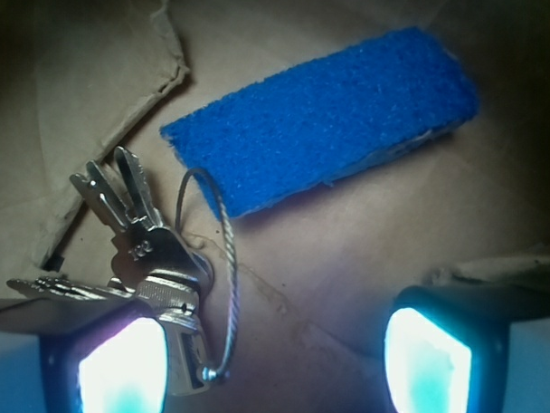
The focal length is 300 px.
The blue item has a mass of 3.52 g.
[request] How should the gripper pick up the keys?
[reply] Close the fingers gently around the wire loop and lift slowly so the keys don't snag.
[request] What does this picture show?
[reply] A bunch of metal keys on a wire loop lies next to a rough-textured blue block on a brownish surface, with two brightly lit gripper fingers at the bottom of the view.
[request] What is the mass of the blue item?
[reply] The blue item has a mass of 3.52 g.
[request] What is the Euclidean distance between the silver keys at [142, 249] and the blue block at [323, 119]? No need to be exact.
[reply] 60 mm
